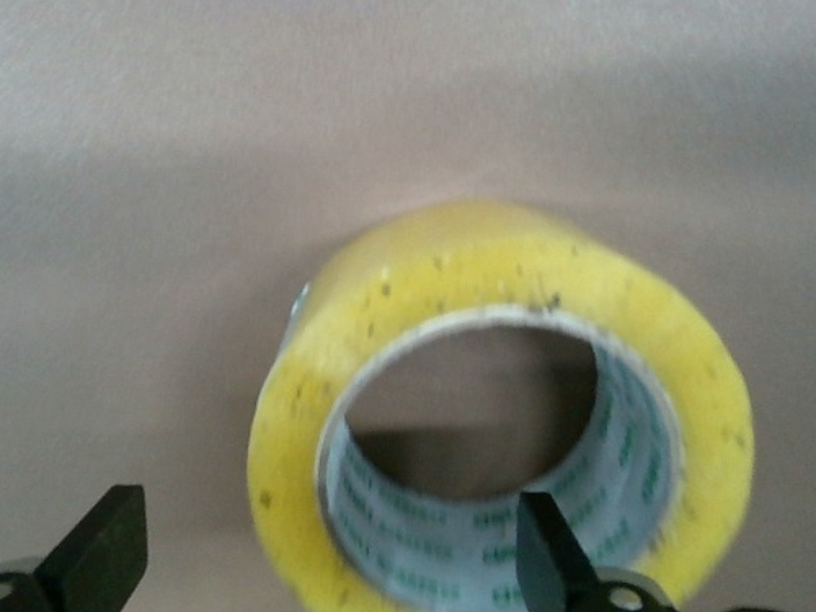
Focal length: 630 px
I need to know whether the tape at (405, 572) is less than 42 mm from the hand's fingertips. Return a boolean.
True
